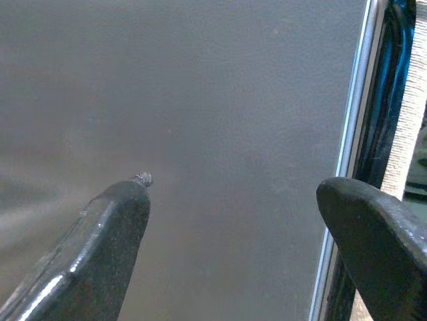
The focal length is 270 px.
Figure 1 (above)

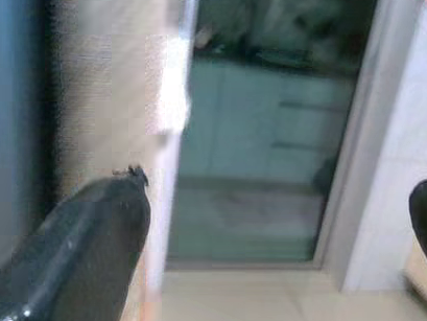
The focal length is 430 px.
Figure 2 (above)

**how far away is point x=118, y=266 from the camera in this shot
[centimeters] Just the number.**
8.3

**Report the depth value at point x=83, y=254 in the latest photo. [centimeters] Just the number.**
6.9

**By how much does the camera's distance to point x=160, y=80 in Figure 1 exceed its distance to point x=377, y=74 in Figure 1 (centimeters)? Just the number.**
4.9

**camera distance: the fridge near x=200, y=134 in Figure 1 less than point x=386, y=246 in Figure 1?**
No.

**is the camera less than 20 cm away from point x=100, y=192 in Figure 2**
Yes.

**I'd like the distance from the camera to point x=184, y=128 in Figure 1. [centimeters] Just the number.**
21.1

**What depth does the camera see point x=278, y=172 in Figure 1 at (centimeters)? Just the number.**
19.5

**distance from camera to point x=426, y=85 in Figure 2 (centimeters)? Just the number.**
106.2

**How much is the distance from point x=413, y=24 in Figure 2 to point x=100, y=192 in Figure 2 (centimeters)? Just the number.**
112.9

